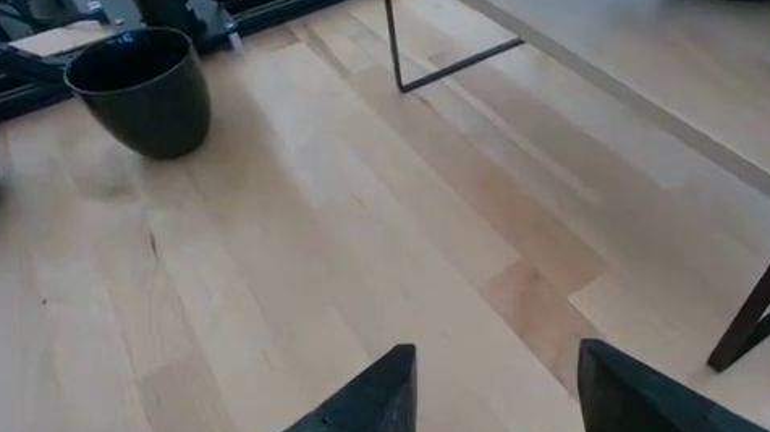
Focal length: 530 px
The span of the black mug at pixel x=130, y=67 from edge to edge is 9.6 cm.
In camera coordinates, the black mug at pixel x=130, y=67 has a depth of 49.4 cm.
